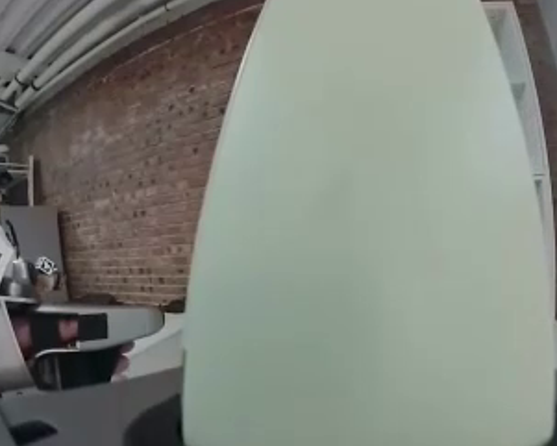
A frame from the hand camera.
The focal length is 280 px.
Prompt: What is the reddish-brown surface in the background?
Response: It is a brick wall.

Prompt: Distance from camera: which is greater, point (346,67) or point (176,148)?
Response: point (176,148)

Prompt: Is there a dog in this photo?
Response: No, there is no dog in view.

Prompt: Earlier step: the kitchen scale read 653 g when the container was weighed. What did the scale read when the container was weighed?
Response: 653 g

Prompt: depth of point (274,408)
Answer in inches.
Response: 2.1 inches

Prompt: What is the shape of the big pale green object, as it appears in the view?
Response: Tall, flat and narrower at the top

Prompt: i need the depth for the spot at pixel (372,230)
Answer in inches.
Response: 2.2 inches

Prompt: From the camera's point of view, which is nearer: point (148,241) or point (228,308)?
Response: point (228,308)

